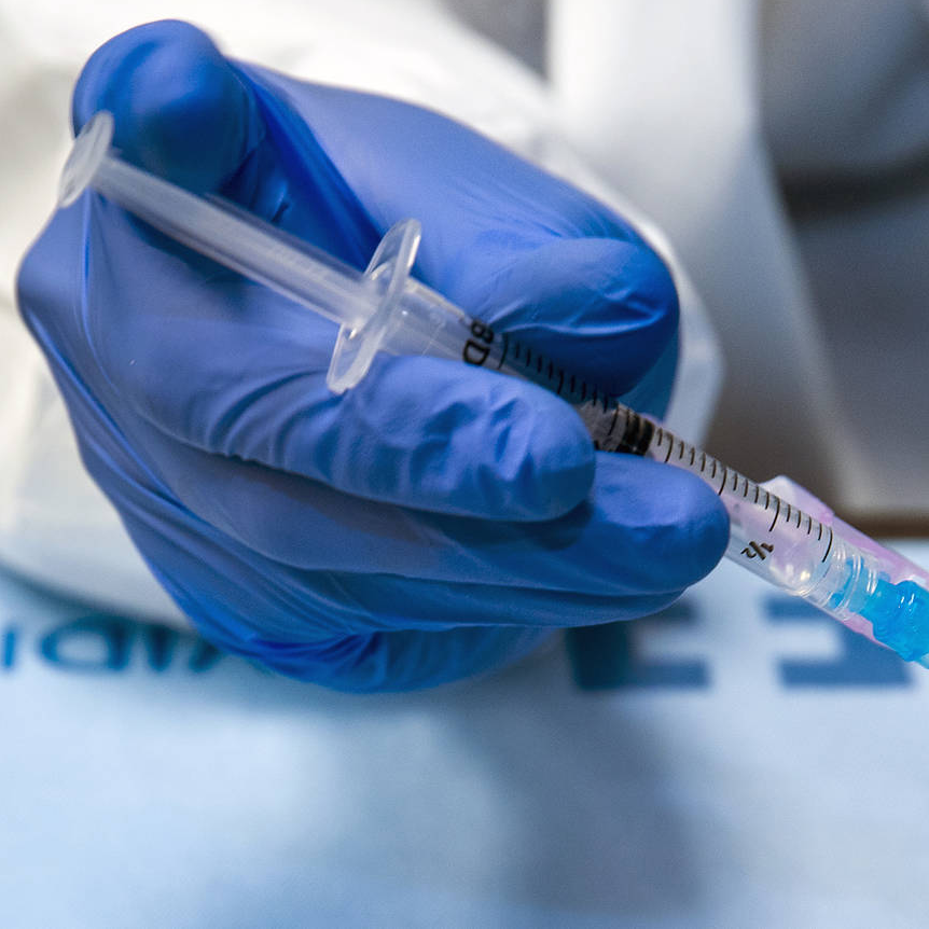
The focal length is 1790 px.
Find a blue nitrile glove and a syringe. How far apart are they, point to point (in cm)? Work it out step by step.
Blue nitrile glove: pixel (386, 457), depth ≈ 22.1 cm
Syringe: pixel (447, 331), depth ≈ 23.4 cm
Difference in the image plane ≈ 1.8 cm
Depth difference = 23.4 - 22.1 = 1.3 cm
Distance = √(difference in the image plane² + depth difference²) = √(1.8² + 1.3²) = 2.2 cm
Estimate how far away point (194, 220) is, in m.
0.227
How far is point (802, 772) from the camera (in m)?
0.281
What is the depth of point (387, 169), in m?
0.256
